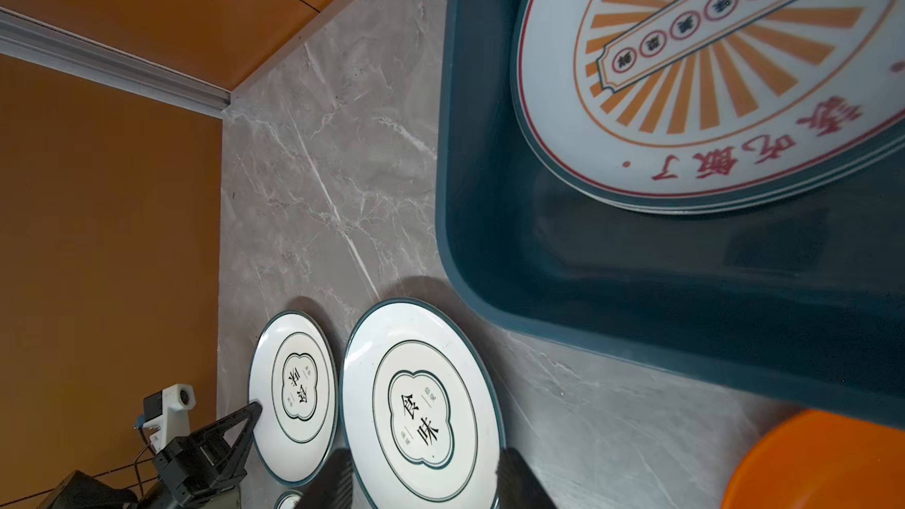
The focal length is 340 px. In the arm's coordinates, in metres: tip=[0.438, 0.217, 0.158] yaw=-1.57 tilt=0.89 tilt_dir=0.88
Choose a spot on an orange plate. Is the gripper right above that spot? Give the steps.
Orange plate: at (825, 497)
Where the gripper would land: (591, 372)
Error right in the picture ≈ 0.087 m
Error up in the picture ≈ -0.031 m
Picture right, in the arm's axes = (cos(yaw), sin(yaw)) = (cos(-1.57), sin(-1.57)) = (0.001, -1.000)
Picture up, in the arm's axes = (-sin(yaw), cos(yaw)) = (1.000, 0.001)
Move = error right * picture right + error up * picture up = 0.087 * (0.001, -1.000) + (-0.031) * (1.000, 0.001) = (-0.031, -0.087) m
Goal = tip + move = (0.438, 0.217) + (-0.031, -0.087) = (0.407, 0.130) m
Distance to move = sqrt((-0.031)^2 + (-0.087)^2) = 0.092 m
Lined up (within 0.02 m)? 0.092 >= 0.02, so no
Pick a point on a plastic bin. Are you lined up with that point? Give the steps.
Plastic bin: at (770, 301)
Where the gripper would land: (591, 372)
Error right in the picture ≈ 0.074 m
Error up in the picture ≈ 0.040 m
Picture right, in the arm's axes = (cos(yaw), sin(yaw)) = (cos(-1.57), sin(-1.57)) = (0.001, -1.000)
Picture up, in the arm's axes = (-sin(yaw), cos(yaw)) = (1.000, 0.001)
Move = error right * picture right + error up * picture up = 0.074 * (0.001, -1.000) + 0.040 * (1.000, 0.001) = (0.040, -0.074) m
Goal = tip + move = (0.438, 0.217) + (0.040, -0.074) = (0.478, 0.143) m
Distance to move = sqrt(0.040^2 + (-0.074)^2) = 0.084 m
Lined up (within 0.02 m)? 0.084 >= 0.02, so no
